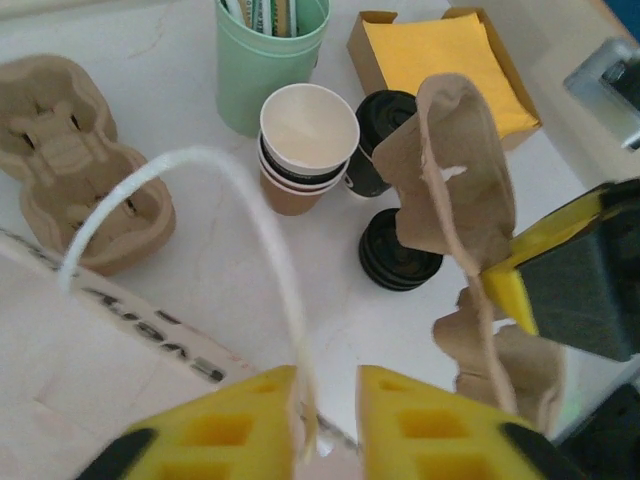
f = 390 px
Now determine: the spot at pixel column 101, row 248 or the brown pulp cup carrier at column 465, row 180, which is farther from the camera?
The spot at pixel column 101, row 248

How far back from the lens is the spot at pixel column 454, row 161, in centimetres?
25.6 centimetres

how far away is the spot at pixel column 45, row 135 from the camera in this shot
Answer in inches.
14.7 inches

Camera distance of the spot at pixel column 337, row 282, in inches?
17.4 inches

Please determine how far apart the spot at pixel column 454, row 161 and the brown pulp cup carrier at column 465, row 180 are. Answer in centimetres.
1.5 centimetres

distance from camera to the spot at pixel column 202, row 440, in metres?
0.067 metres

